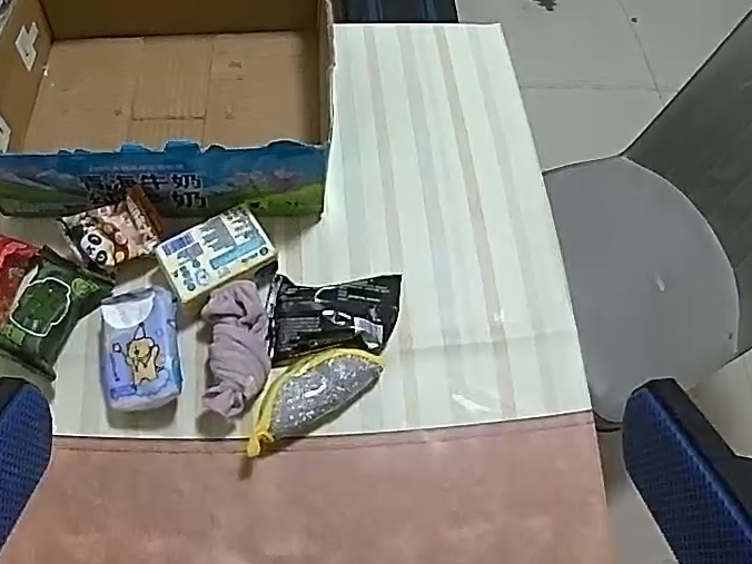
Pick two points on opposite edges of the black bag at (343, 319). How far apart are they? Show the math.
Real size ≈ 10.6 cm
Opposite edges: (270, 321), (397, 319)
Apparent size = √((397 - 270)² + (321 - 319)²) = 127 px
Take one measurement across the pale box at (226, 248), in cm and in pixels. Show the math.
Real size ≈ 9.5 cm
Opposite edges: (166, 278), (264, 230)
Apparent size = √((264 - 166)² + (278 - 230)²) = 109 px
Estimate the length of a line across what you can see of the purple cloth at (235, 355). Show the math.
Real size ≈ 11.7 cm
Opposite edges: (235, 279), (235, 419)
Apparent size = 419 - 279 = 140 px
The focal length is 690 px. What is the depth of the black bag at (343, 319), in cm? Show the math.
Distance = focal length × real size / apparent size = 690 × 10.6 / 127 = 57.6 cm
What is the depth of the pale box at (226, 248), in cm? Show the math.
Distance = focal length × real size / apparent size = 690 × 9.5 / 109 = 60.1 cm
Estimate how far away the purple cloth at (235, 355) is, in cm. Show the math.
Distance = focal length × real size / apparent size = 690 × 11.7 / 140 = 57.7 cm
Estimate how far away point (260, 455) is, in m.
0.519
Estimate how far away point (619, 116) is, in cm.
159.0
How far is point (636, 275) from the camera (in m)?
0.924
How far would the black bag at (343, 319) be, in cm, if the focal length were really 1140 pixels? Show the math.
Distance = focal length × real size / apparent size = 1140 × 10.6 / 127 = 95.1 cm
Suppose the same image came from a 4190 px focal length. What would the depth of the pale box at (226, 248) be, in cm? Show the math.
Distance = focal length × real size / apparent size = 4190 × 9.5 / 109 = 365.2 cm
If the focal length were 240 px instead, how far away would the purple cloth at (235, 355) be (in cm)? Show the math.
Distance = focal length × real size / apparent size = 240 × 11.7 / 140 = 20.1 cm
